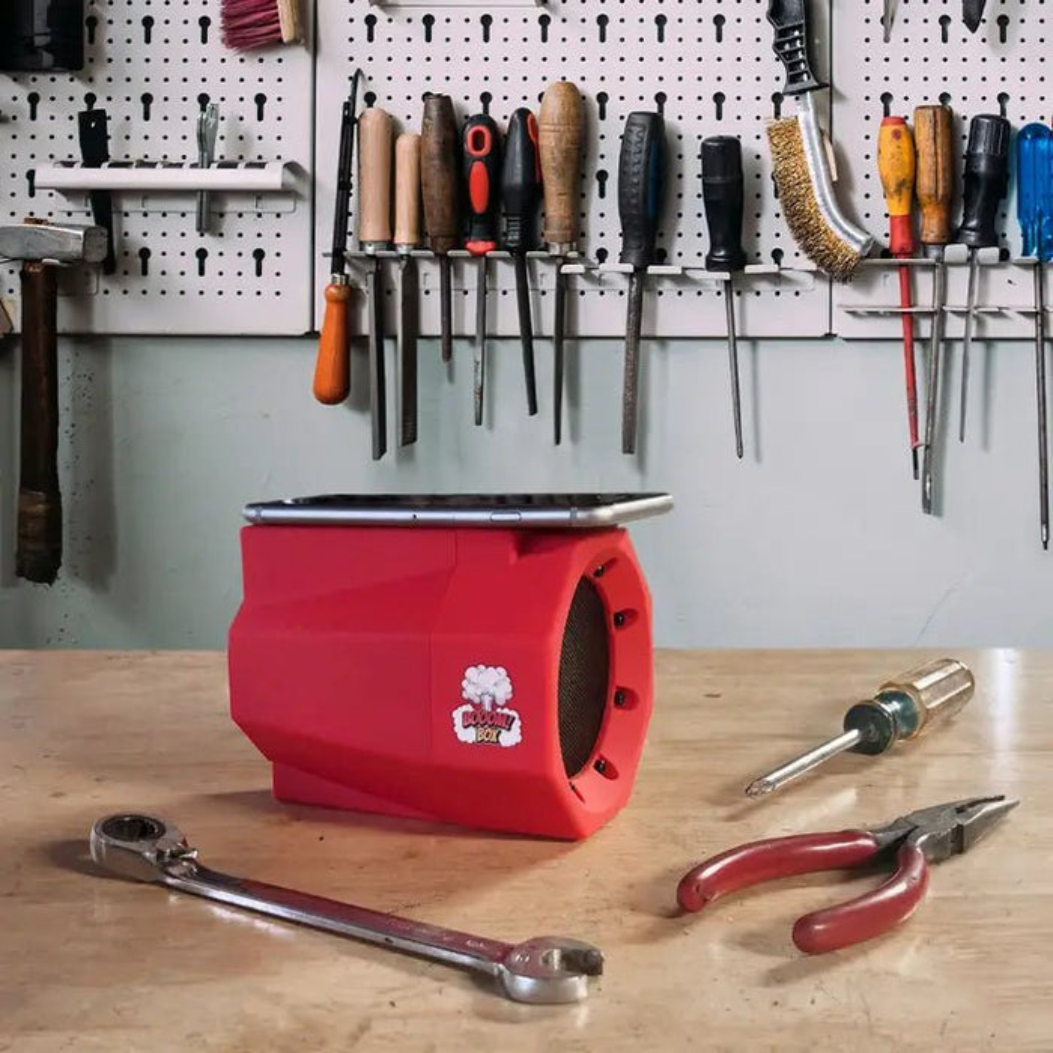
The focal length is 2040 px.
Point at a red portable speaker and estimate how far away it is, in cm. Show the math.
Position in the image: (446, 668)
Edge pixels: (232, 638), (650, 698)
Apparent size = √((650 - 232)² + (698 - 638)²) = 422 px
Actual size ≈ 14.4 cm
Depth = focal length × actual size / apparent size = 2040 × 14.4 / 422 = 69.6 cm
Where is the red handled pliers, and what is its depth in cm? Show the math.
Position in the image: (846, 853)
Edge pixels: (680, 904), (1017, 802)
Apparent size = √((1017 - 680)² + (904 - 802)²) = 352 px
Actual size ≈ 11.3 cm
Depth = focal length × actual size / apparent size = 2040 × 11.3 / 352 = 65.5 cm
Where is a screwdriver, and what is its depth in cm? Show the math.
Position in the image: (936, 250)
Edge pixels: (930, 512), (936, 106)
Apparent size = √((936 - 930)² + (512 - 106)²) = 406 px
Actual size ≈ 24.8 cm
Depth = focal length × actual size / apparent size = 2040 × 24.8 / 406 = 124.6 cm
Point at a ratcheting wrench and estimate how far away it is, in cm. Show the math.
Position in the image: (342, 918)
Edge pixels: (89, 841), (585, 986)
Apparent size = √((585 - 89)² + (986 - 841)²) = 517 px
Actual size ≈ 15.9 cm
Depth = focal length × actual size / apparent size = 2040 × 15.9 / 517 = 62.7 cm
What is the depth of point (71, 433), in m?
1.31
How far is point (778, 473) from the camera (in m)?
1.30
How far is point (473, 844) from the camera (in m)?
0.69
